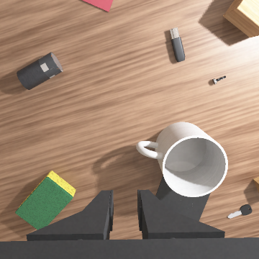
I'm trying to aim at the key — tell me the sideways and up/down shift. [inches]
=> Jog 8.4in right and 7.1in down.
Lateral offset direction of the block at 254,15 relative to the TCP: left or right?
=> Right for the block at 254,15.
left/right distance from the fingertips to the sponge at 46,201
[inches]
=> About 5.1in left.
Specify the displacement of the fingertips to the bolt, resolved along the gripper's left-right, up-down and forward-back axes. [inches]
=> 5.9in right, 2.2in up and 11.0in forward from the fingertips.
Sideways move to line up with the plug at 177,44, please. [inches]
=> 3.2in right or so.
pointing line of jaws within 2in of the mug
True or false?
=> False
Is the battery positioned less than 6.4in from the arm's fingertips? True or false?
=> False
Please tell me how far I should go up or down in the end effector's frame to center on the plug at 177,44. [inches]
=> The plug at 177,44 is 4.3in up.
